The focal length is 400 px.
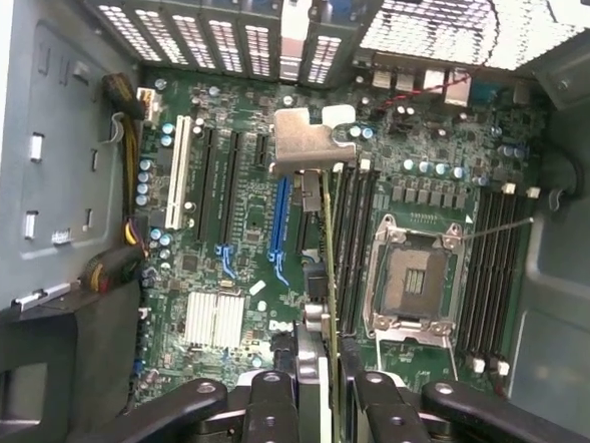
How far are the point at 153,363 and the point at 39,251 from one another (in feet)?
0.50

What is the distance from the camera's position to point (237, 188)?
1.028 feet

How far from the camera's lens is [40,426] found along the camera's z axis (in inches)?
7.49

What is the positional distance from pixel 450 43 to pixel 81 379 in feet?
0.97

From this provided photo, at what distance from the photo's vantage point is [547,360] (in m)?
0.29

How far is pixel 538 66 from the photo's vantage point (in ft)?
0.87

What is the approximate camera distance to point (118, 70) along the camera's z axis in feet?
0.89

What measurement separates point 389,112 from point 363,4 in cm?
11.9

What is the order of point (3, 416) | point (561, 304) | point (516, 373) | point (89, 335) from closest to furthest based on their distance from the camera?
point (3, 416), point (89, 335), point (561, 304), point (516, 373)

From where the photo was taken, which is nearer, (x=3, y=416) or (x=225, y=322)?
(x=3, y=416)

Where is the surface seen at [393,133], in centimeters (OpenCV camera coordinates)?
(7.8, -7.0, 31.7)

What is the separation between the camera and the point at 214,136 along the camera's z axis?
30.6cm

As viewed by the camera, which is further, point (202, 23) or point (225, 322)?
point (225, 322)

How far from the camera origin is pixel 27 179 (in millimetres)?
188

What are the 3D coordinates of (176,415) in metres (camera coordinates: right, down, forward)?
(-0.027, 0.044, 0.088)

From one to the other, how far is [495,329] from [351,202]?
6.33 inches

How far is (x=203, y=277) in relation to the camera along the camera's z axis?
1.032 feet
